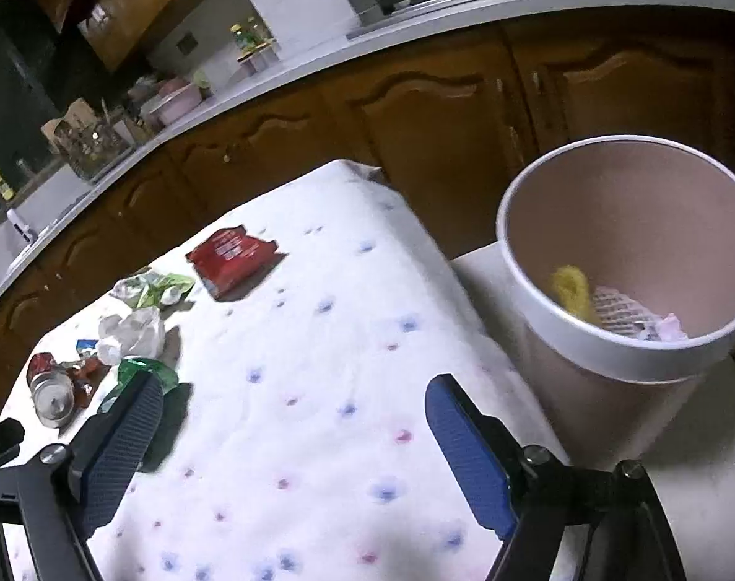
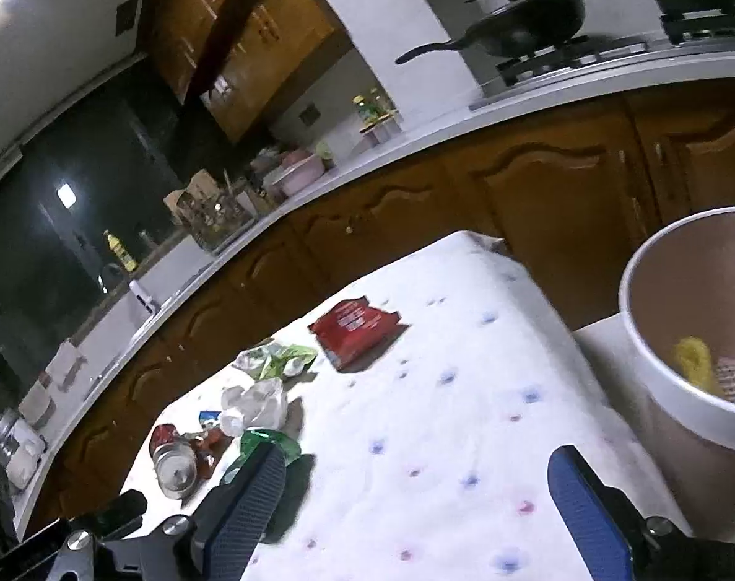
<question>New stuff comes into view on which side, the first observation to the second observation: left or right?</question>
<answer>left</answer>
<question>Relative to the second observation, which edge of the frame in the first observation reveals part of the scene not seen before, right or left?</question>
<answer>right</answer>
